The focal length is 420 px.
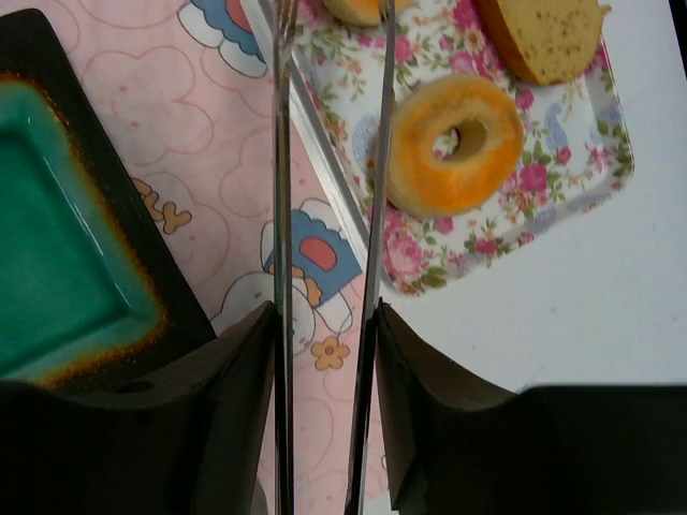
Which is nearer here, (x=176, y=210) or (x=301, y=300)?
(x=176, y=210)

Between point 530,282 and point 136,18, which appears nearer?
point 136,18

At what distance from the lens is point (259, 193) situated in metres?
0.27

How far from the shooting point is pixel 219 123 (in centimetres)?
25.8

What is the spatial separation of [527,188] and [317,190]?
159 millimetres

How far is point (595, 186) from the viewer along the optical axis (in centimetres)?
32.6

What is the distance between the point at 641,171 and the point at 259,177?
0.30 m

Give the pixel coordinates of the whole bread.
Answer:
(349, 10)

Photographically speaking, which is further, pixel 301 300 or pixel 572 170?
pixel 572 170

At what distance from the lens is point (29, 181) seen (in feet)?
0.76

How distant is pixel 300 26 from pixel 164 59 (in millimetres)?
84

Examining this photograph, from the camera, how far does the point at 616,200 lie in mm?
337

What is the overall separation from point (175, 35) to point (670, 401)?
286mm

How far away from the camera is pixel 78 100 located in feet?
0.73

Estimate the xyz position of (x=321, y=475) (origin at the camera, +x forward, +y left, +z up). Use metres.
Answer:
(0.311, 0.017, -0.158)

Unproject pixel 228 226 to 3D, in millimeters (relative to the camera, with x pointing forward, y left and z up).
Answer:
(269, 74, 24)

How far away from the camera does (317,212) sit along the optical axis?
281mm

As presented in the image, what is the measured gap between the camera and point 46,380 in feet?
0.81
